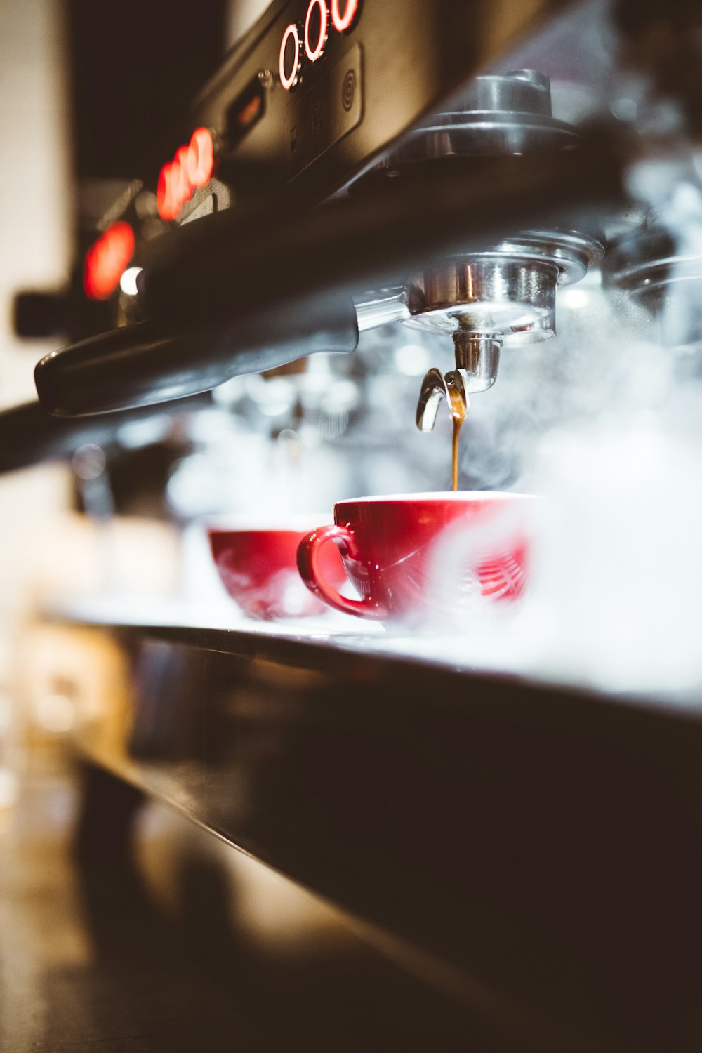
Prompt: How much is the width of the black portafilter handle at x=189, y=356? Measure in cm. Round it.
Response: 3cm

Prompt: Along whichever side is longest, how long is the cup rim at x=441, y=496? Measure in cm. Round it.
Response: 8cm

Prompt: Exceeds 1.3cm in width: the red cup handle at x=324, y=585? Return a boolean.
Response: True

